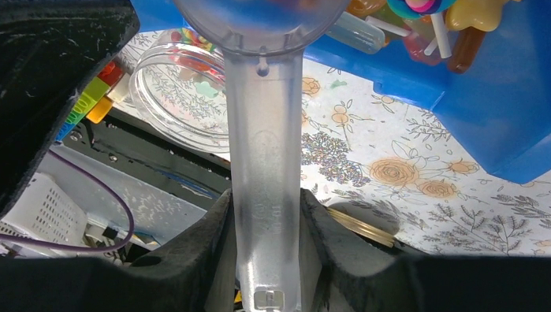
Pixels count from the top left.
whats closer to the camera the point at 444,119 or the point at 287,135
The point at 287,135

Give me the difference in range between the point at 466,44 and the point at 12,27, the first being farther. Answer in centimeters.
5.2 cm

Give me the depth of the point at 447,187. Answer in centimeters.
29.6 cm

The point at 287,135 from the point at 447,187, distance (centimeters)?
23.7 cm

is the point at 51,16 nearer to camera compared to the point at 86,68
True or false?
True

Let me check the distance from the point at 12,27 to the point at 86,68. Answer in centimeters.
2.9 cm

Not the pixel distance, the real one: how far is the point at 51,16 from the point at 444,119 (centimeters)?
15.0 cm

